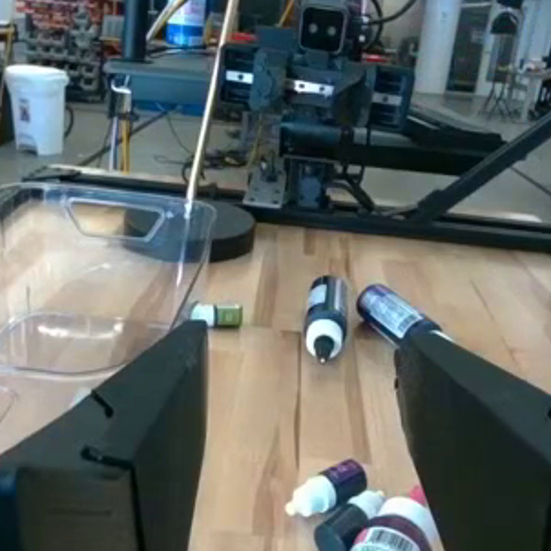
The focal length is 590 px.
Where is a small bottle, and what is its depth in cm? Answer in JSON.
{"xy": [336, 484], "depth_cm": 31.1}
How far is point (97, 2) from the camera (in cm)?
398.6
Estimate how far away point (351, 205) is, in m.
0.80
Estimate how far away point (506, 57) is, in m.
3.70
